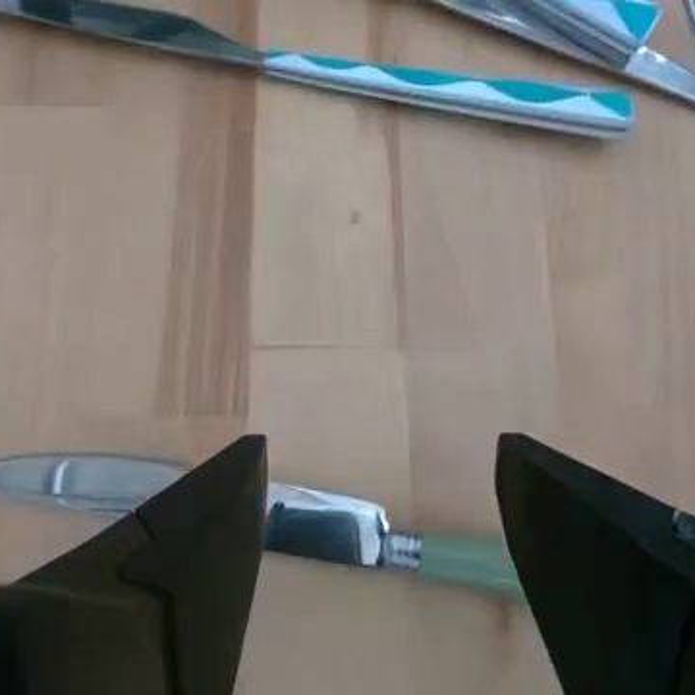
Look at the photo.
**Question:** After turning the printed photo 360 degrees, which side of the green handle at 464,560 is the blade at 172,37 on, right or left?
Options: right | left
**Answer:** left

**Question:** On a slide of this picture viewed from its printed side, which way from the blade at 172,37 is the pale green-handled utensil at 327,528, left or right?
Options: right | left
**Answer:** right

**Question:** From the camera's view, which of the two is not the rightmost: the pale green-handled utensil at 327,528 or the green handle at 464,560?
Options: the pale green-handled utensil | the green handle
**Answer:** the pale green-handled utensil

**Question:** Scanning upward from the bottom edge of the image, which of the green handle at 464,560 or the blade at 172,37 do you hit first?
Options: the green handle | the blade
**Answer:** the green handle

